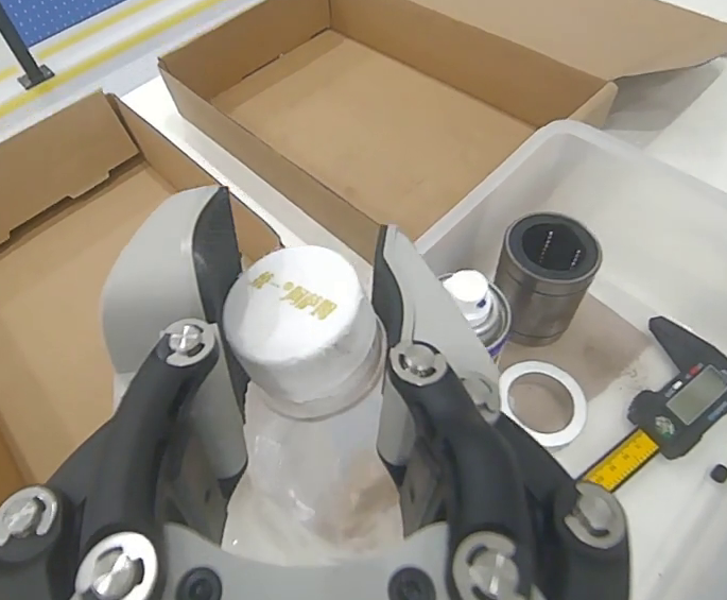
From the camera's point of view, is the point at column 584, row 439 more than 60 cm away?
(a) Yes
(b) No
b
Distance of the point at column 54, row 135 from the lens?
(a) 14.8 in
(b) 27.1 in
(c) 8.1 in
a
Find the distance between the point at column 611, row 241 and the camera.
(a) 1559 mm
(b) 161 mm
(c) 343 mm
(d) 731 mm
c
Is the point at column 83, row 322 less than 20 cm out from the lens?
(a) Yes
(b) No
b
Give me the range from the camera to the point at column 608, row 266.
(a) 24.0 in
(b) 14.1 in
b
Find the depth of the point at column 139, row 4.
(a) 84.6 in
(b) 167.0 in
a
